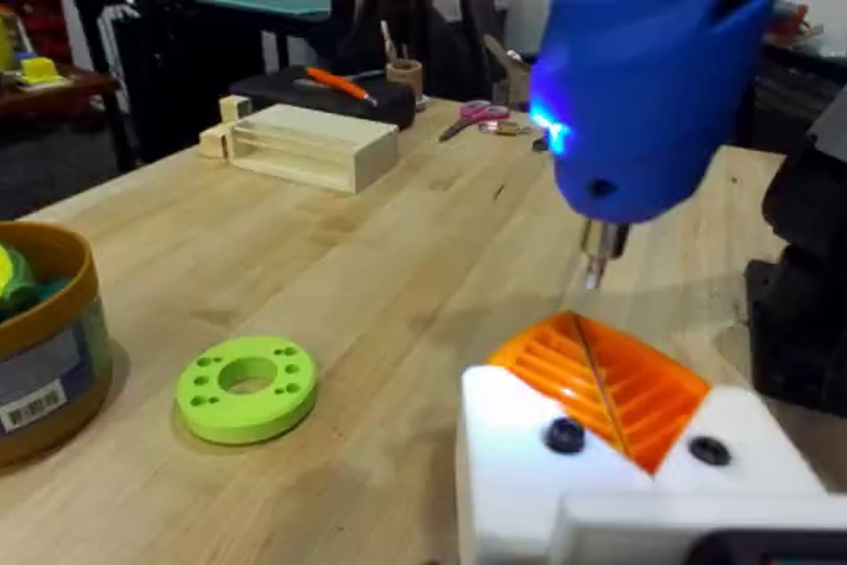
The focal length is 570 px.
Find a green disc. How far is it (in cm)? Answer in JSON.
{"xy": [247, 382], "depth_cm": 39.5}
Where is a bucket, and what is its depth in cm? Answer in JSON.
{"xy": [24, 371], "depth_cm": 30.3}
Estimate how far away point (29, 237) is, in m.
0.376
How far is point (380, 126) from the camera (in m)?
0.719
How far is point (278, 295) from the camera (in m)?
0.489
